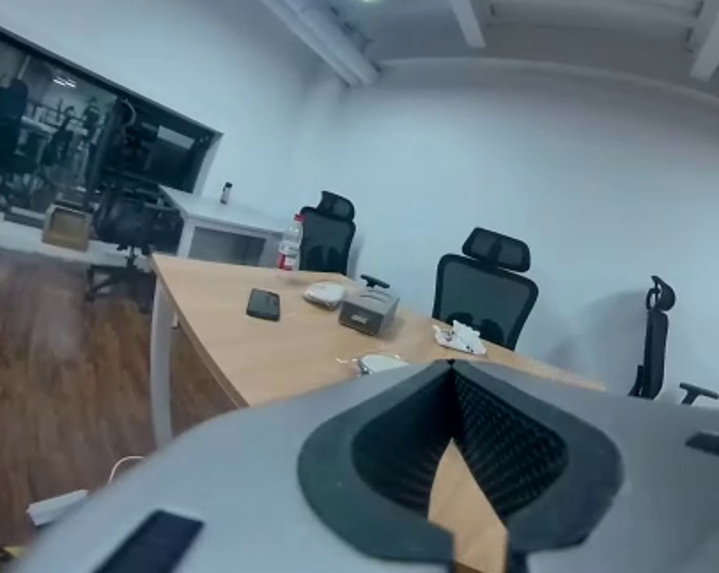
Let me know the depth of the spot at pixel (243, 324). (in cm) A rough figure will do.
59 centimeters
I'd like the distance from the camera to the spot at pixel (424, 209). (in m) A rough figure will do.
1.94 meters
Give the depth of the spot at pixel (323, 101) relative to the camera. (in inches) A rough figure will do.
107 inches
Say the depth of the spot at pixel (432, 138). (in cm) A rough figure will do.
189 centimeters
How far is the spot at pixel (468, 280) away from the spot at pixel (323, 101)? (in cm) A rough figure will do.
274 centimeters
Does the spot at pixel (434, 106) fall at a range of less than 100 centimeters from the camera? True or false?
false
